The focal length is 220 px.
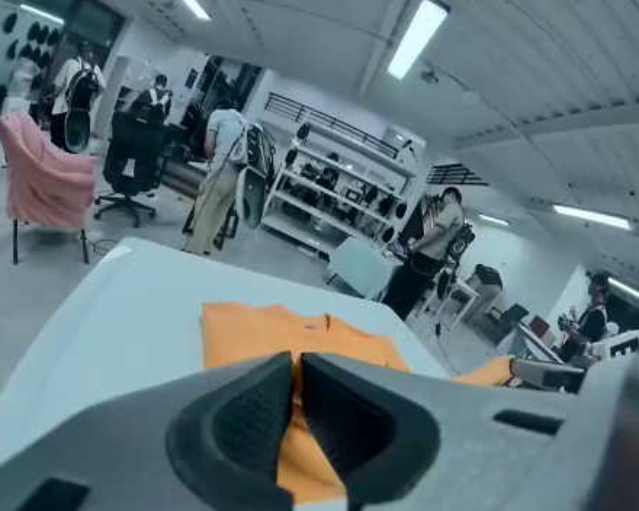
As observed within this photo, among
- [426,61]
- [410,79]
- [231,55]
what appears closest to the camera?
[426,61]

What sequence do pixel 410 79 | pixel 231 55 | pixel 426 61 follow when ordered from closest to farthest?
1. pixel 426 61
2. pixel 410 79
3. pixel 231 55

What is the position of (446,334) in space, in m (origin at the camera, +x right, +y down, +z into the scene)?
(1.971, 1.217, 3.105)

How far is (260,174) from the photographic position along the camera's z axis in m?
1.576

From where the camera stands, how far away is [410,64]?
163.5 cm

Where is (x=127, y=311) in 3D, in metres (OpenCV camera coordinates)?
(-0.268, 0.083, 0.235)

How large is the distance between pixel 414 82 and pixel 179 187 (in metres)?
3.972

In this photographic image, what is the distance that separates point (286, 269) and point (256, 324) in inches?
89.09

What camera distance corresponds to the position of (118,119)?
1.117 meters

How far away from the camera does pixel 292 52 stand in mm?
2719

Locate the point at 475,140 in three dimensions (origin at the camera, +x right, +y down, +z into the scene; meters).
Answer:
(2.464, -1.738, 2.822)

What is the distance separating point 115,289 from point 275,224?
326.8cm

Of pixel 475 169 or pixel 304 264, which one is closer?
pixel 304 264

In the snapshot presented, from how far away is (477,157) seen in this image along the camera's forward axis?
3.334 m

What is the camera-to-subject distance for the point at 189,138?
4622 mm

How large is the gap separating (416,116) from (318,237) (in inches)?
109.22

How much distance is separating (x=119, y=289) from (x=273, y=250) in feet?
8.620

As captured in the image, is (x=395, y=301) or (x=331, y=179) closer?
(x=395, y=301)

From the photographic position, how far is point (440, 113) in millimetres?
2832

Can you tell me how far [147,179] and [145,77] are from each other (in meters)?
2.650

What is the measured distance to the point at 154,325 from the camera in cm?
24.7

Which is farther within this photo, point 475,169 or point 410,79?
point 475,169

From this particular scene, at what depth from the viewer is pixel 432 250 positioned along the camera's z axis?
2.235 metres
